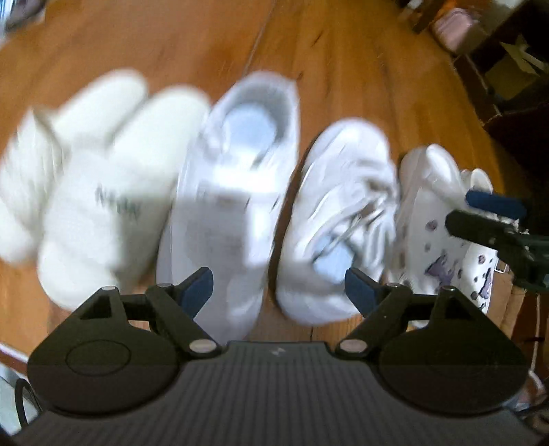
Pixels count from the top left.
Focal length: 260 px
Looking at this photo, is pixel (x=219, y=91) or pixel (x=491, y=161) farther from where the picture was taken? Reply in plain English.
Pixel (x=491, y=161) lies farther out.

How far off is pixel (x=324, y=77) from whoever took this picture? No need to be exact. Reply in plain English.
That's 401 millimeters.

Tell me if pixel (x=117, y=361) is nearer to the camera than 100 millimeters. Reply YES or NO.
YES.

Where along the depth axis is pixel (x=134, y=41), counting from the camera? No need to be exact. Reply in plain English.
I'd say 307 millimeters.

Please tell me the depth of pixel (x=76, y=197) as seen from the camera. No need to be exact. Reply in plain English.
It's about 159 millimeters away.

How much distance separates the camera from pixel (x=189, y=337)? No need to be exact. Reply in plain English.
Around 64 millimeters.

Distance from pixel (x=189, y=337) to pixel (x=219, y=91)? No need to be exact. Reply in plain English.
Looks like 334 millimeters.

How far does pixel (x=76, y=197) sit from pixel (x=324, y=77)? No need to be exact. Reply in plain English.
Just about 411 millimeters.

